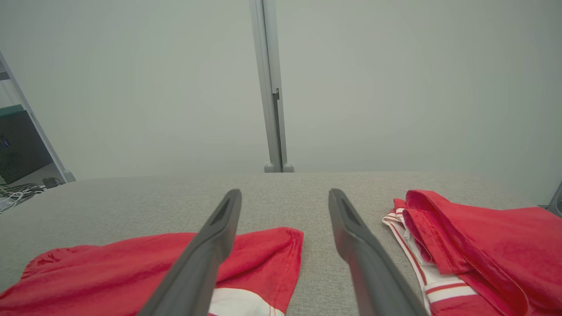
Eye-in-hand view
Operator: What depth does the camera see the garment seen at (132, 272) at? (Unit: inches) Number only. (Use absent if it's out of view.)
Robot: 8.0
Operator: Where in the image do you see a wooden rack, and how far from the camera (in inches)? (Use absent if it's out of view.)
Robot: absent
